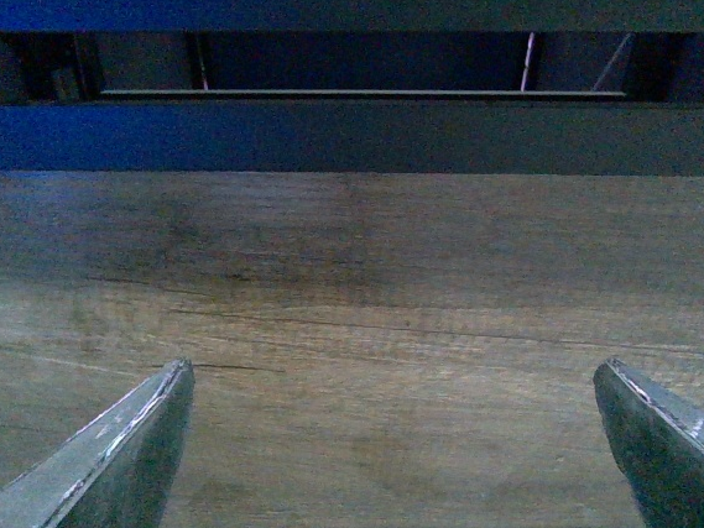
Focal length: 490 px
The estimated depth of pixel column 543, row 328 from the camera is 0.258 m.
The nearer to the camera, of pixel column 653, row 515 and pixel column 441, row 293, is pixel column 653, row 515.
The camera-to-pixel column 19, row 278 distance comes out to 0.262 m.
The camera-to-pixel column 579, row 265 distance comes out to 0.243 m.
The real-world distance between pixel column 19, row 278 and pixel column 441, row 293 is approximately 0.225 m.
